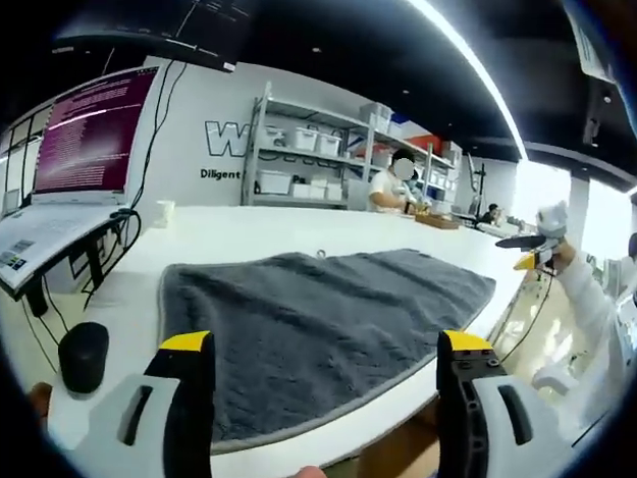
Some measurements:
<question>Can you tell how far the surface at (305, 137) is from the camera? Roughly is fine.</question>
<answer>Estimated at 88in.</answer>
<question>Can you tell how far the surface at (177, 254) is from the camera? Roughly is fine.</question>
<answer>Estimated at 16in.</answer>
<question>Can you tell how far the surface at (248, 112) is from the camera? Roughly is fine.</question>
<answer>Estimated at 94in.</answer>
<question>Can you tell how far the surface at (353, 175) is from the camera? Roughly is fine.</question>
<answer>Estimated at 137in.</answer>
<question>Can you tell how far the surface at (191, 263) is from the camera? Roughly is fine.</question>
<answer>Estimated at 15in.</answer>
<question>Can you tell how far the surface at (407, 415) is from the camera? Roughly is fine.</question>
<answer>Estimated at 5in.</answer>
